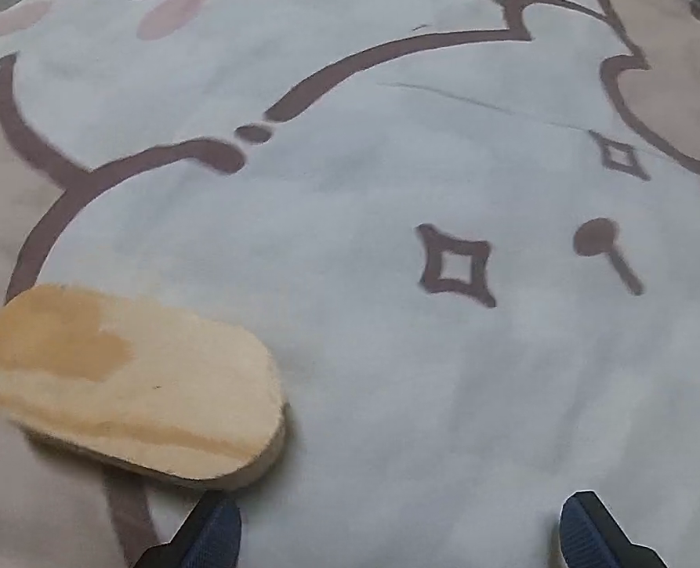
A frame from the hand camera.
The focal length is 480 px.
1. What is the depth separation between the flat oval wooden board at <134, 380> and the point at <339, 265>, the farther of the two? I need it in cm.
4.3
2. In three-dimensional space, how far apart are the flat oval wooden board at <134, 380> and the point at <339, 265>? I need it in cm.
6.9
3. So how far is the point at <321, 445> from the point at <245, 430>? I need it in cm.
2.8
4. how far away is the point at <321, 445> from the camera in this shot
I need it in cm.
12.2
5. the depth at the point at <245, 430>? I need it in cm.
10.1
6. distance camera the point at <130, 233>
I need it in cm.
14.7
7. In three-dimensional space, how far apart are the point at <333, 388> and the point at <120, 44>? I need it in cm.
19.3
